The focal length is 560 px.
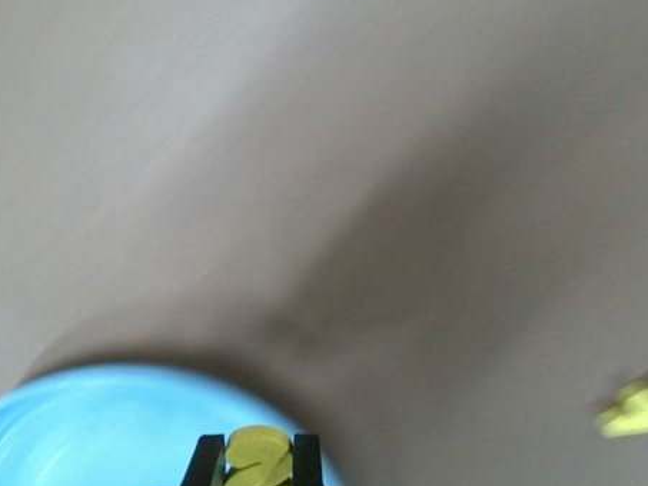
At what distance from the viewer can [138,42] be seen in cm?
21.3

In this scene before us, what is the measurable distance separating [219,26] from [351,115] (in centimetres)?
6.1

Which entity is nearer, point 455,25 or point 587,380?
point 455,25

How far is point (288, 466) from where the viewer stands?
0.481 feet

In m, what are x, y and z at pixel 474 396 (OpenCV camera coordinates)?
(0.069, 0.071, 0.257)

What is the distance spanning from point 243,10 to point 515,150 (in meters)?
0.121

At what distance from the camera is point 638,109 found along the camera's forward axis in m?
0.228

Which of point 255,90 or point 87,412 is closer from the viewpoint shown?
point 255,90

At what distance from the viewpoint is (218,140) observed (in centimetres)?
22.3

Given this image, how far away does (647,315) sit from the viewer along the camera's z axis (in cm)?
25.1

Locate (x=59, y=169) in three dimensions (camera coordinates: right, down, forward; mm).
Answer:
(-109, -30, 223)

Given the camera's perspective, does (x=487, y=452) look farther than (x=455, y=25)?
Yes

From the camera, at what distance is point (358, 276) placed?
0.788 feet

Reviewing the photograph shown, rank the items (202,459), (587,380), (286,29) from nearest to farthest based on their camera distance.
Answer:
(202,459) → (286,29) → (587,380)

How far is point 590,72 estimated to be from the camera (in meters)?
0.224

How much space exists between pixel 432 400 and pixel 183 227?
13.7 cm

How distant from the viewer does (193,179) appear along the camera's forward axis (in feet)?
0.743

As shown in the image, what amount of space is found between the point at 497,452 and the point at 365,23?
0.202 meters

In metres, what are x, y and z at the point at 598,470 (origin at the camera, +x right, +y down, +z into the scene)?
(0.132, 0.110, 0.270)

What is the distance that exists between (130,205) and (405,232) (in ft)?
0.380

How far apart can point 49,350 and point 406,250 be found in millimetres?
166

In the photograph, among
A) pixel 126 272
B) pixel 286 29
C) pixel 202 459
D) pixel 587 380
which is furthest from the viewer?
pixel 587 380

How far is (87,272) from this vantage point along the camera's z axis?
0.234 meters
